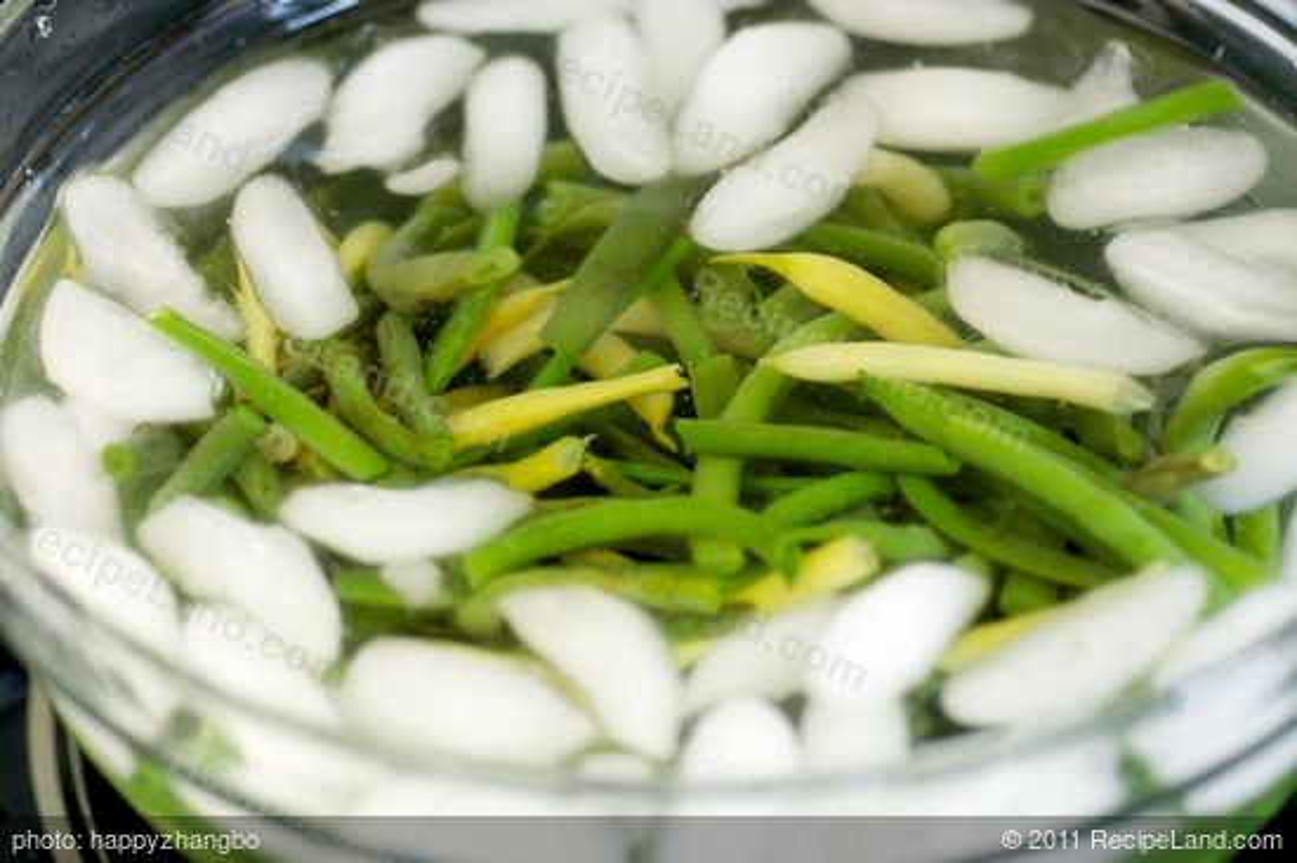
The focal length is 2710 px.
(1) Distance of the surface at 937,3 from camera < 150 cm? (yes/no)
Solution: yes
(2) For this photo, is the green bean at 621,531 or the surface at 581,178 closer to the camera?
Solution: green bean at 621,531
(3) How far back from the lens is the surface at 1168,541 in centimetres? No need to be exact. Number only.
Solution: 54
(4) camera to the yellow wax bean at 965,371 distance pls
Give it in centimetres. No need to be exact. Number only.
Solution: 57
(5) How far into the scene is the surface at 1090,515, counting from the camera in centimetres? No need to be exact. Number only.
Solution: 54
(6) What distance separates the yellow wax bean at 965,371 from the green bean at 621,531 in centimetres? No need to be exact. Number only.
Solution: 8
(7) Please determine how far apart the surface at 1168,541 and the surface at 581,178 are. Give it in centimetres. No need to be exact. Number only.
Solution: 19
